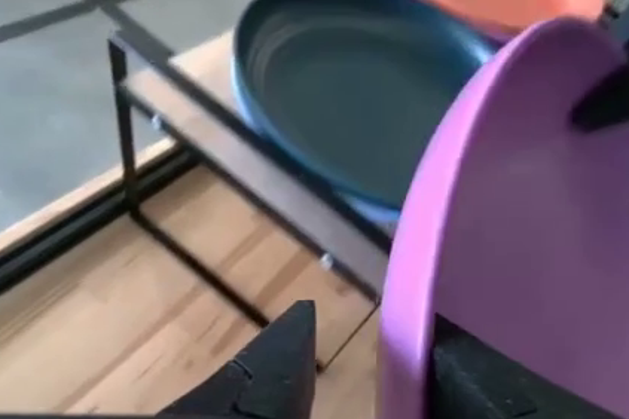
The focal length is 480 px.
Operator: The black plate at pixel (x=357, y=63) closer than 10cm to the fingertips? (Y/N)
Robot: N
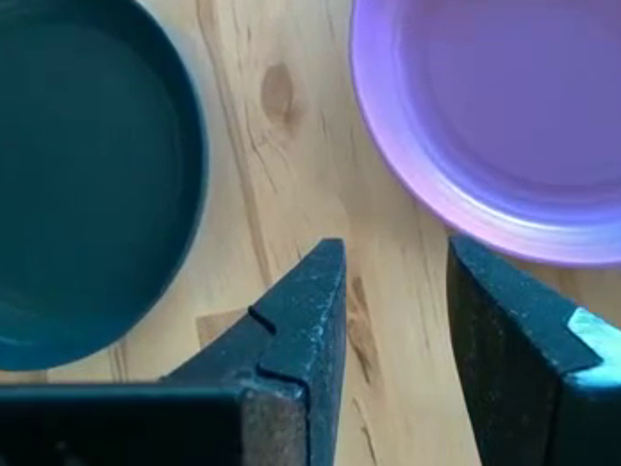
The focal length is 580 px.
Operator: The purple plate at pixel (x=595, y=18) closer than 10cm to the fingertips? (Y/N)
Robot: N
